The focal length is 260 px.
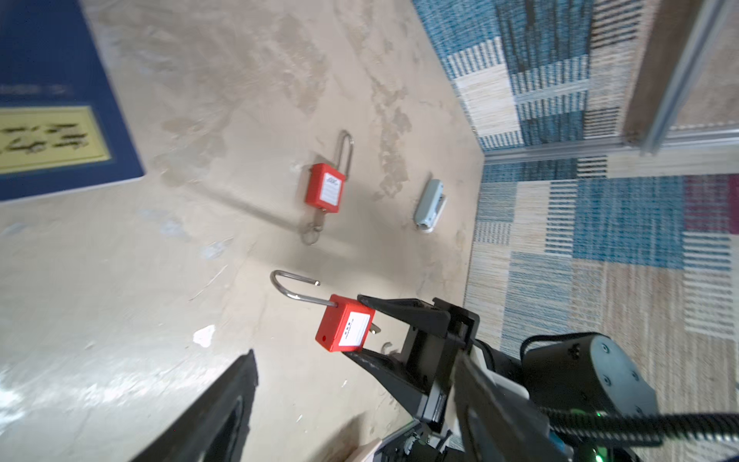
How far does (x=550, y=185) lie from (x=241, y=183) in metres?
0.883

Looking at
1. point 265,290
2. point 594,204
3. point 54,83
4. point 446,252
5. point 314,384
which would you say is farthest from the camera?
point 594,204

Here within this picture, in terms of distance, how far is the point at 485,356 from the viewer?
238 millimetres

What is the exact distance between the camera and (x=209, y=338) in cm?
22.8

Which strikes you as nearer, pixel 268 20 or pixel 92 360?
pixel 92 360

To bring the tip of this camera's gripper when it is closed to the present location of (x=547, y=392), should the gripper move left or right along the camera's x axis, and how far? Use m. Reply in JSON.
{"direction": "right", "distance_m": 0.158}

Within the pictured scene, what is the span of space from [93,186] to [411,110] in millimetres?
447

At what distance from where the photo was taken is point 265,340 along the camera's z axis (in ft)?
0.885

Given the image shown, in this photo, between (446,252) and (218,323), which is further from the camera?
(446,252)

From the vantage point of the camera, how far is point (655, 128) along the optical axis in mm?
567

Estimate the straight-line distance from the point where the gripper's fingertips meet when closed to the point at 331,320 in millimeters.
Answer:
122

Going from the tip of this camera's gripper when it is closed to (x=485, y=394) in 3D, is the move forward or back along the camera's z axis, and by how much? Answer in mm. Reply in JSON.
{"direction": "back", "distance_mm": 19}

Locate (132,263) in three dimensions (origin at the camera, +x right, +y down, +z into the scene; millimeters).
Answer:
(-159, 27, 185)

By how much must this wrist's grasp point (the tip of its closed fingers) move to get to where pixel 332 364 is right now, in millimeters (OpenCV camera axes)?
(-29, 128, 257)

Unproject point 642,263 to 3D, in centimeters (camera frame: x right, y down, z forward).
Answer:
(68.7, 9.1, 61.6)

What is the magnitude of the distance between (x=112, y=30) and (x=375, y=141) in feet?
0.969

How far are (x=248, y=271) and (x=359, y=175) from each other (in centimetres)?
19.6

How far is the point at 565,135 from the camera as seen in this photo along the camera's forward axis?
739mm

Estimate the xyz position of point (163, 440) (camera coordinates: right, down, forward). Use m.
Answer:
(-0.045, 0.048, 0.060)

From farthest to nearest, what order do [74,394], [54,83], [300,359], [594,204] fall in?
[594,204] > [300,359] > [74,394] > [54,83]

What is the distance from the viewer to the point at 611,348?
209mm

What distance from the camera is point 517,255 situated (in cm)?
78.2

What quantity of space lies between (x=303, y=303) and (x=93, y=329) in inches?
6.95

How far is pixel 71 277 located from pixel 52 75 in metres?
0.111

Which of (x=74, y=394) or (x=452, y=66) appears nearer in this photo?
(x=74, y=394)

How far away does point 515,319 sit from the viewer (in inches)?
29.15

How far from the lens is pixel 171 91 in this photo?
0.197m
